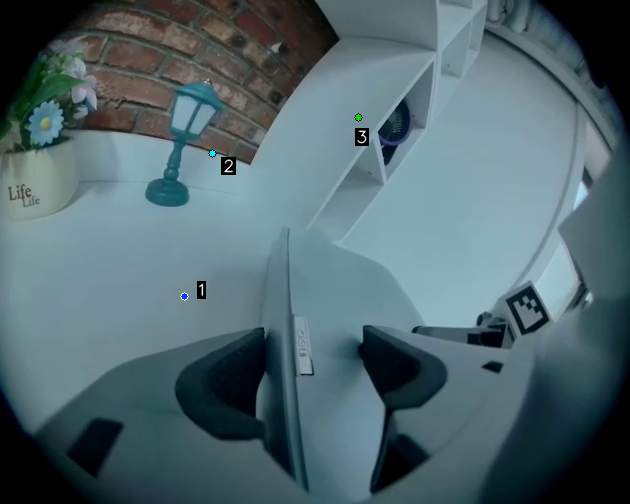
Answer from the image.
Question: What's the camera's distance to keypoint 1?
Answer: ~4.6 inches

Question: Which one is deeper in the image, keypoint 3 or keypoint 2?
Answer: keypoint 2

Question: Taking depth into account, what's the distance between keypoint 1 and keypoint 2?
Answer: ~11.3 inches

